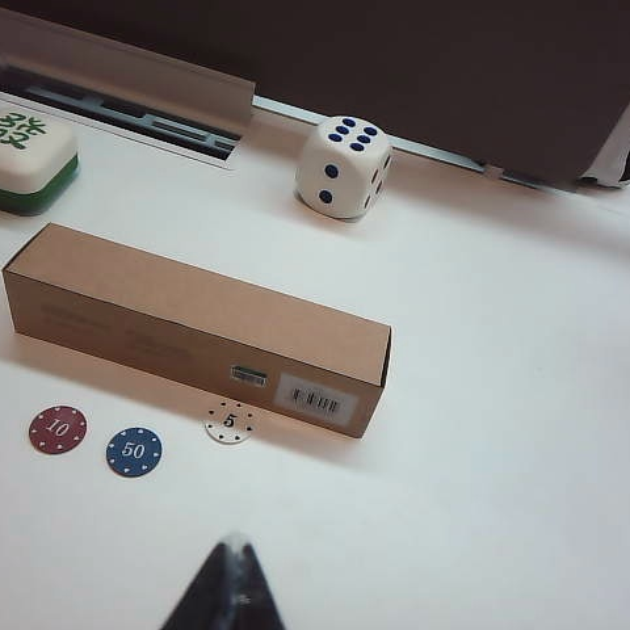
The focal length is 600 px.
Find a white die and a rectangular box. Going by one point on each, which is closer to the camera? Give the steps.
White die: at (345, 168), depth: about 61.8 cm
Rectangular box: at (197, 330), depth: about 43.4 cm
Compare the depths: 43.4 < 61.8
Closer to the camera: rectangular box
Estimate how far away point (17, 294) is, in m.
0.454
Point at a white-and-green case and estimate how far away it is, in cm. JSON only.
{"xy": [16, 160], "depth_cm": 54.3}
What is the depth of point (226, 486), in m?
0.427
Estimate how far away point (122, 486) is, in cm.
41.4
